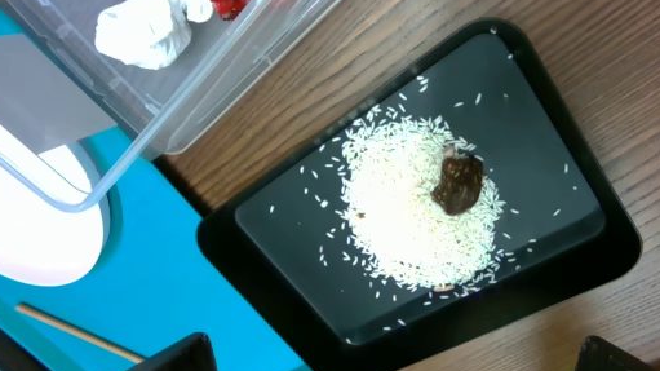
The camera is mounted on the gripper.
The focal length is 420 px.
1. Is the black tray at (340,326) narrow enough for a 80 millimeters grip? Write 1 for yes and 0 for no.
0
2. Toward the rice at (426,248), how far does the black tray at (340,326) need to go in each camera direction: left/right, up/down, forward/back? Answer in millimeters. Positive means right and up and forward.
75, 76, -53
